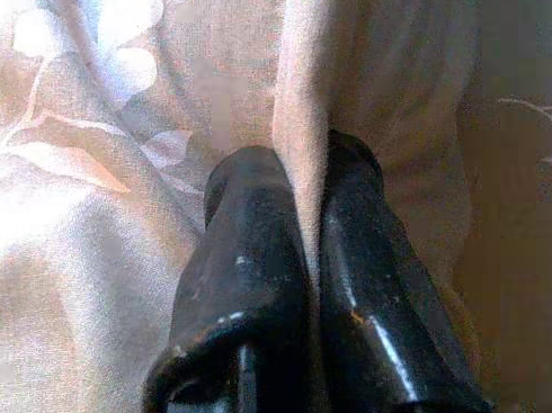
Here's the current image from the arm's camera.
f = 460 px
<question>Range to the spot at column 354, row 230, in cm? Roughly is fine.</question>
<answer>6 centimeters</answer>
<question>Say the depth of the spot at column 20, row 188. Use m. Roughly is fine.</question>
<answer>0.10 meters</answer>
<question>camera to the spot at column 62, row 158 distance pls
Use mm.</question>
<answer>94 millimeters</answer>
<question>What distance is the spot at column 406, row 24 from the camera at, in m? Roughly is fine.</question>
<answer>0.09 meters</answer>
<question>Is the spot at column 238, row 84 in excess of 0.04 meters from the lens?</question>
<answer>yes</answer>
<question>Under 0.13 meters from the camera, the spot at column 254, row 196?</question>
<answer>yes</answer>
